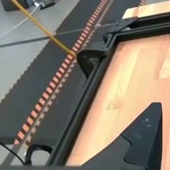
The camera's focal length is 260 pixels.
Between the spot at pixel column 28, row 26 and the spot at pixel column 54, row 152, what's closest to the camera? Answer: spot at pixel column 54, row 152
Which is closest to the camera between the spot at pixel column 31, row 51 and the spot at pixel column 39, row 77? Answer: spot at pixel column 39, row 77
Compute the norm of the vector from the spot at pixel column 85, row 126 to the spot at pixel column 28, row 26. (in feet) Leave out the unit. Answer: 10.8
